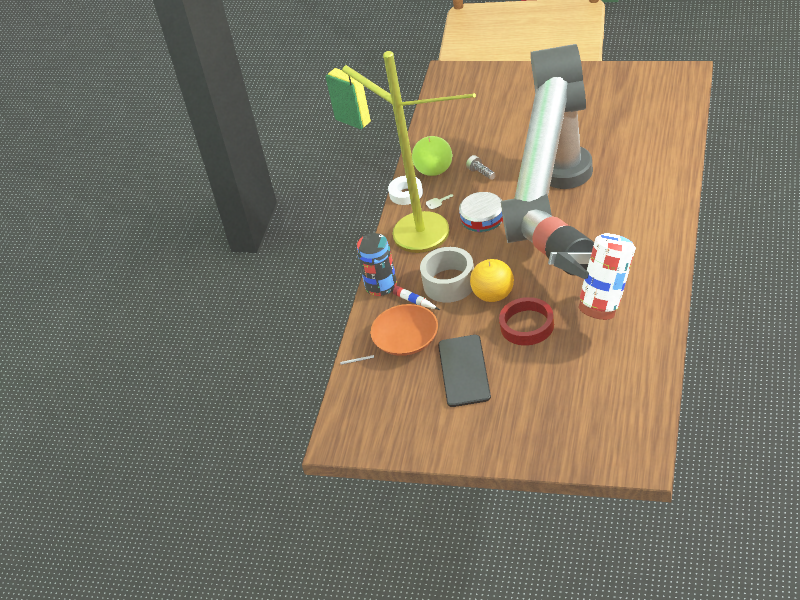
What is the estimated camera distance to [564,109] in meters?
2.668

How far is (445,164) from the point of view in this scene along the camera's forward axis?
2860 millimetres

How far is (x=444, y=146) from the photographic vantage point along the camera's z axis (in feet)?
9.371

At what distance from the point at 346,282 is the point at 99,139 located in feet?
3.769

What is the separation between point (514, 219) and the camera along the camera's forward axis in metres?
2.614

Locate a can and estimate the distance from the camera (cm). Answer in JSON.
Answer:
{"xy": [481, 212], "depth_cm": 274.4}

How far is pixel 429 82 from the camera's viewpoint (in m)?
3.122

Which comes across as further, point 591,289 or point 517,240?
point 517,240

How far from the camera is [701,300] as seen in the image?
3.779 m

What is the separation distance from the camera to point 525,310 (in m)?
2.591

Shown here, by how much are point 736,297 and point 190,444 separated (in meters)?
1.460

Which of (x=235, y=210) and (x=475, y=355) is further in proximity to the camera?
(x=235, y=210)

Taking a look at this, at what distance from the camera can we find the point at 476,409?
2.444 m

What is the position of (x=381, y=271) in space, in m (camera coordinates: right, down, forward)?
(-0.034, -0.052, 2.625)

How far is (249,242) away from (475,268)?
5.400ft

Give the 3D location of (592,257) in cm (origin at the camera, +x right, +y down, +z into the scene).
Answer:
(32.3, -7.1, 243.0)

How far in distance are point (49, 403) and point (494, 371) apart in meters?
1.757

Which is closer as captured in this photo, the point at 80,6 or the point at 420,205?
the point at 420,205
